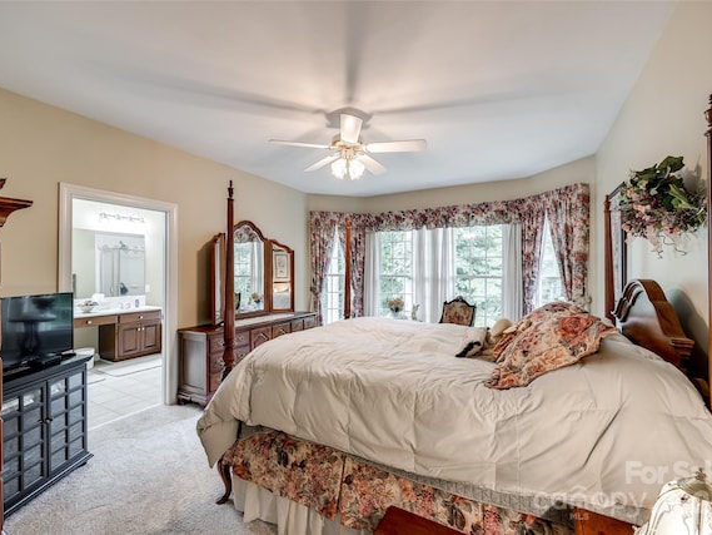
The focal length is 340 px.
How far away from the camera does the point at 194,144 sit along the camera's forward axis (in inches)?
138

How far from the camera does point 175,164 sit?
3.65 metres

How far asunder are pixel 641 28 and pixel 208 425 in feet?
10.7

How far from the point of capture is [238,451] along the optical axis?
2000mm

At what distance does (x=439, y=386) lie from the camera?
5.10 ft

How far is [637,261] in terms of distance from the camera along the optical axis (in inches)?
93.4

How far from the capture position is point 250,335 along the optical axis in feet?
13.0

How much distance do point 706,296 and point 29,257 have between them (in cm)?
419

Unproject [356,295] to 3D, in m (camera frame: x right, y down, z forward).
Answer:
(0.00, 0.47, 5.68)

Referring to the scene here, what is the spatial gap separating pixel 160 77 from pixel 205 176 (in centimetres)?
180

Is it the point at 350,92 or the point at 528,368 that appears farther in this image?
the point at 350,92

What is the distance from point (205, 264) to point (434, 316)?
11.1 feet

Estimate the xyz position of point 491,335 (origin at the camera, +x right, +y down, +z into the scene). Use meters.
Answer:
(0.90, 0.45, 2.24)

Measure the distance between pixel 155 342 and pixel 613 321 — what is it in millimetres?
6418

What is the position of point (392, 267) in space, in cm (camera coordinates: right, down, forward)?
(61, 0, 568)

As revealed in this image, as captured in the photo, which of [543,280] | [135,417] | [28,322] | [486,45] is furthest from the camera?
[543,280]

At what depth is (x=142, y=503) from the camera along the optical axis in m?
2.14

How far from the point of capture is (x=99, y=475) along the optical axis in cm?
242

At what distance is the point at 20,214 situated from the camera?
8.26ft

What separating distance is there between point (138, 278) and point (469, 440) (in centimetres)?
621

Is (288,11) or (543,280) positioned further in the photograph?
(543,280)

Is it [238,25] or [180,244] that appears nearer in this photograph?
[238,25]

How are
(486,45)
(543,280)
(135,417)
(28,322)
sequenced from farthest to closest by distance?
(543,280)
(135,417)
(28,322)
(486,45)
